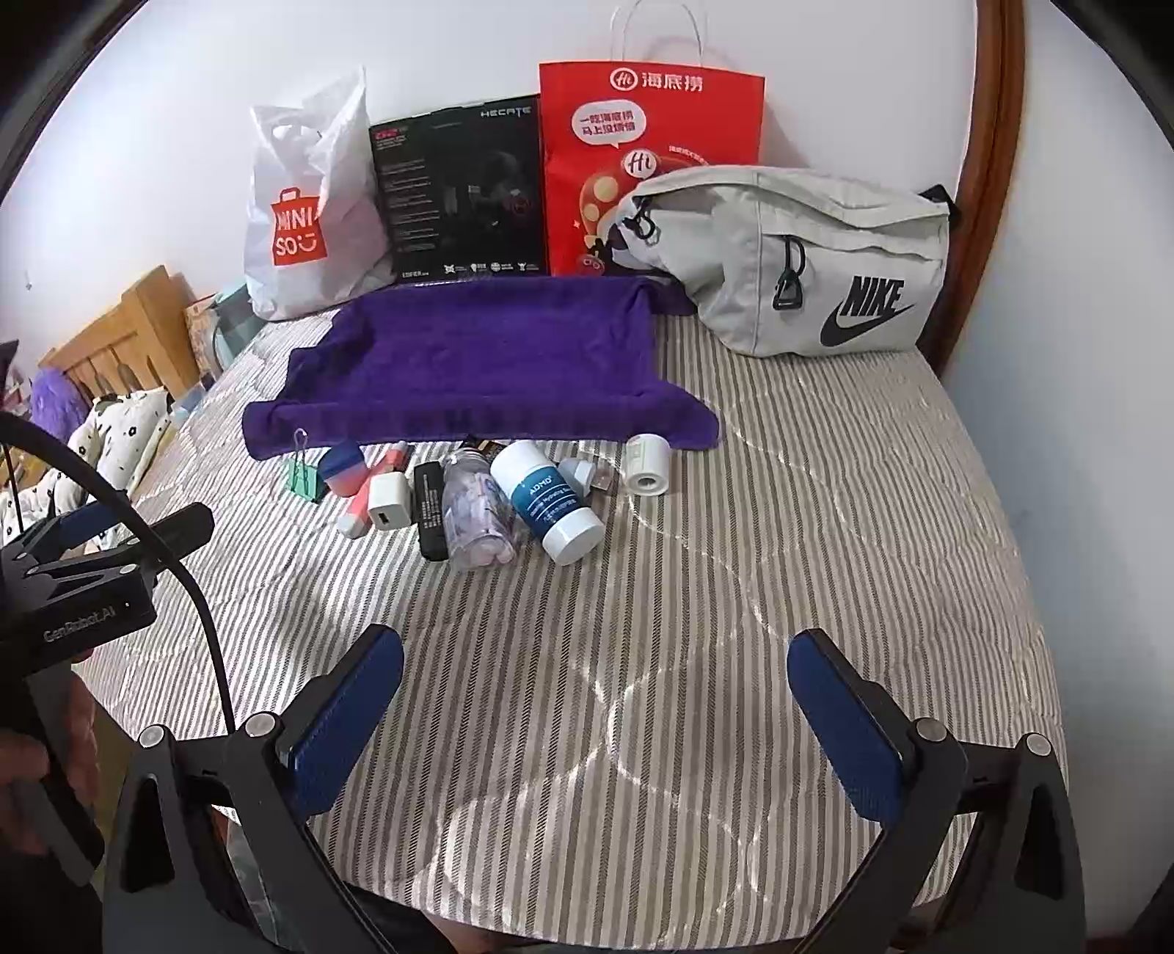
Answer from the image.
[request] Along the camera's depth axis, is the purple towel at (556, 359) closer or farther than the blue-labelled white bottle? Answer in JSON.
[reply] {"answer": "farther"}
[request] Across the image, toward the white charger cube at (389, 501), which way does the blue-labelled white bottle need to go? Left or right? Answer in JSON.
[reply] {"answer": "left"}
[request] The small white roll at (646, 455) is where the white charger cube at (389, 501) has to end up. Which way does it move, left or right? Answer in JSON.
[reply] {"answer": "right"}
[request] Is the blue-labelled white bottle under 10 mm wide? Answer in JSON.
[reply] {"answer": false}
